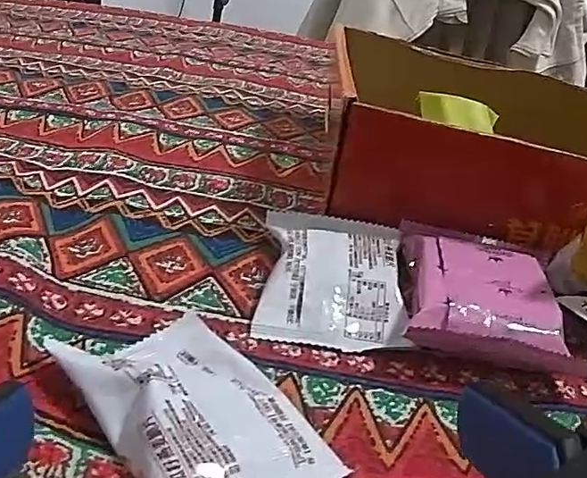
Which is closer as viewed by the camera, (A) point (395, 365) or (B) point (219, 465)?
(B) point (219, 465)

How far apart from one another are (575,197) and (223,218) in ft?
0.56

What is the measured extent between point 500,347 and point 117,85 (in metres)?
0.35

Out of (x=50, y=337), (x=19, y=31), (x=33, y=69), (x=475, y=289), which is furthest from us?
(x=19, y=31)

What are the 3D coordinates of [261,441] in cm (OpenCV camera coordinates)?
(-0.9, 5.8, 18.5)

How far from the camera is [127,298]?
0.25 meters

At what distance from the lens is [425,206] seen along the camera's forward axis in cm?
30.9

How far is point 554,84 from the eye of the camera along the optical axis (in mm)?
495

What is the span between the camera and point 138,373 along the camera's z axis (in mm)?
188

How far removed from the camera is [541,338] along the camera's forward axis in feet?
0.80

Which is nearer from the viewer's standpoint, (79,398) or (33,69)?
(79,398)

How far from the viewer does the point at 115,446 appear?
0.18 metres

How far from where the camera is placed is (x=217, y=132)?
43.1cm

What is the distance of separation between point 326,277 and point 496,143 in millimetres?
100

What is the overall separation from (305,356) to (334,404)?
26mm

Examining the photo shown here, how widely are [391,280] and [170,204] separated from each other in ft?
0.39

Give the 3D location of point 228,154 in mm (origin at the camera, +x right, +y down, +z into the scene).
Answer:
(-39, -51, 401)

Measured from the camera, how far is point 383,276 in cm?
27.5

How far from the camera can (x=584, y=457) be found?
0.09m

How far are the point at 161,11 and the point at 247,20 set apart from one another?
30.6 cm

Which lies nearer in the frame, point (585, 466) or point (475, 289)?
point (585, 466)

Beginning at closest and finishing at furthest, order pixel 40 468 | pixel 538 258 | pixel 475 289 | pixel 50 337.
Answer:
pixel 40 468 → pixel 50 337 → pixel 475 289 → pixel 538 258

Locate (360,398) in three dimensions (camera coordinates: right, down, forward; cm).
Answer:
(2.3, 5.4, 22.5)
